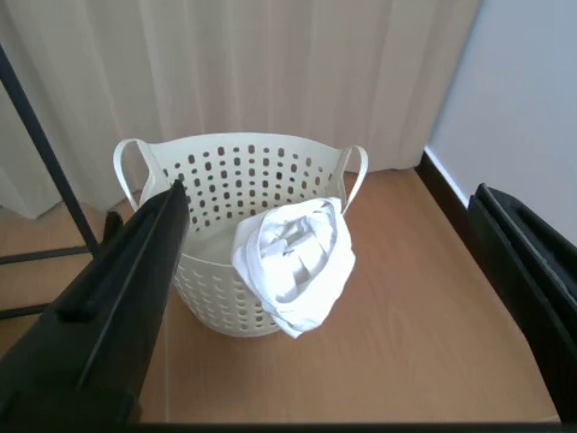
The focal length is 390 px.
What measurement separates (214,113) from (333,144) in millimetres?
366

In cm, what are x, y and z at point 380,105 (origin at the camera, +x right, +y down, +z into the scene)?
(26.2, -31.6, 109.7)

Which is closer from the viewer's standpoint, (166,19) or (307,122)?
(166,19)

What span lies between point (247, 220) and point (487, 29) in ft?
2.41

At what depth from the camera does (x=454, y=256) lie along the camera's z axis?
41.69 inches

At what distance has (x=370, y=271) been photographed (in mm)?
1017

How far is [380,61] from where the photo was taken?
39.28 inches

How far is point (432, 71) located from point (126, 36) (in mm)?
760

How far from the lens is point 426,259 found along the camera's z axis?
3.440 ft

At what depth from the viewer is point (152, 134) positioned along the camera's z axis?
3.317 ft

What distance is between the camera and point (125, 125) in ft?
3.35

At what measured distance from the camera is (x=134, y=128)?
3.343 feet

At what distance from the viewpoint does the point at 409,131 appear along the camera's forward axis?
3.873 feet

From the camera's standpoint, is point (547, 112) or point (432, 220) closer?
point (547, 112)

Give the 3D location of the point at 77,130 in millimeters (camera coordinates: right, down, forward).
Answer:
(-496, -203, 934)

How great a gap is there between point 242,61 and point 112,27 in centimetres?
28.0

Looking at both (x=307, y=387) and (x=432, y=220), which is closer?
(x=307, y=387)

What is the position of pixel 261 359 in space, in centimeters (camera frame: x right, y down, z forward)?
(-5.7, 30.7, 84.5)

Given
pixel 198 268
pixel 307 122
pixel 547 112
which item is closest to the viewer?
pixel 198 268

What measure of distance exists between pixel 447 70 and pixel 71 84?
0.93 meters

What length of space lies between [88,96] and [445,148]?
0.97m

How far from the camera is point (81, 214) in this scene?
2.685 feet

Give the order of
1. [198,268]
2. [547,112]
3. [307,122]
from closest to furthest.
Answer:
1. [198,268]
2. [547,112]
3. [307,122]
